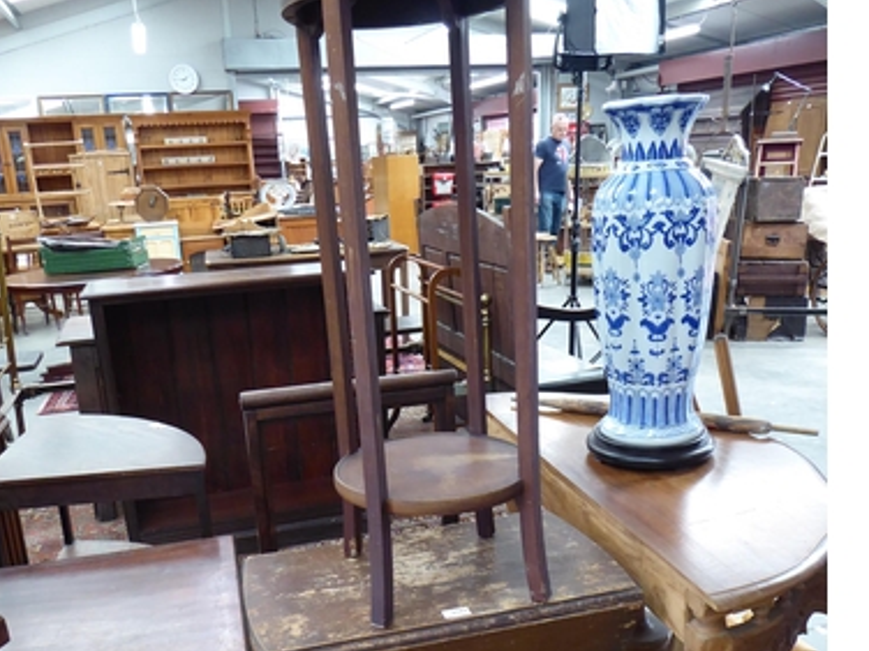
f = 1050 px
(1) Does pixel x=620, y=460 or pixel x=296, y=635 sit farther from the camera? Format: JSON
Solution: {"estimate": "pixel x=620, y=460"}
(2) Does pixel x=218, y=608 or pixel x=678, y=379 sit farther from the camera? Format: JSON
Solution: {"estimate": "pixel x=678, y=379"}
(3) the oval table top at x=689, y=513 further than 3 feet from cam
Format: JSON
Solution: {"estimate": true}
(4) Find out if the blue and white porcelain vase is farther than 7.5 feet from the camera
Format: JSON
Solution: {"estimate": false}
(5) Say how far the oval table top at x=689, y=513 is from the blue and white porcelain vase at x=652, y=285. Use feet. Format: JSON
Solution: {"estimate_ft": 1.2}
